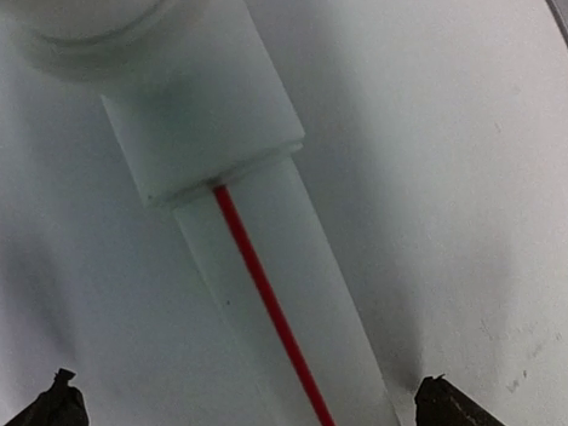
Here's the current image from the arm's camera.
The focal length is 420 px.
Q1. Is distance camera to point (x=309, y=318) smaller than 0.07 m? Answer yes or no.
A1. no

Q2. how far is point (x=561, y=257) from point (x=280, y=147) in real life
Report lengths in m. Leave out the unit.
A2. 0.087

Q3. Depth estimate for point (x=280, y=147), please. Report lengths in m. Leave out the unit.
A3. 0.095

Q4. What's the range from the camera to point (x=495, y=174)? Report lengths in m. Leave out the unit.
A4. 0.100

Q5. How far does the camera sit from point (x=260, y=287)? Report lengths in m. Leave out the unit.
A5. 0.100

